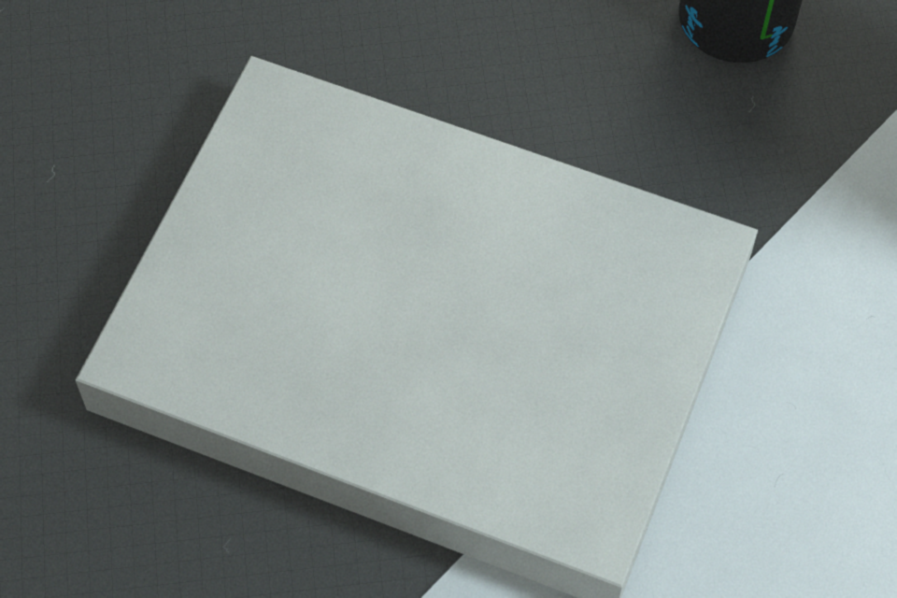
Input: Point x=151, y=76 to the box near x=423, y=328, how far?
(a) 32.1 cm
(b) 11.3 cm
(c) 19.0 cm
Output: c
Input: Please report the distance between the lens and the box near x=423, y=328.
(a) 79.2 cm
(b) 356.1 cm
(c) 37.3 cm
(d) 167.9 cm
Output: a
Input: Work out how far point x=424, y=243 is from the camera's viewpoint.
(a) 297.1 cm
(b) 155.1 cm
(c) 81.0 cm
Output: c
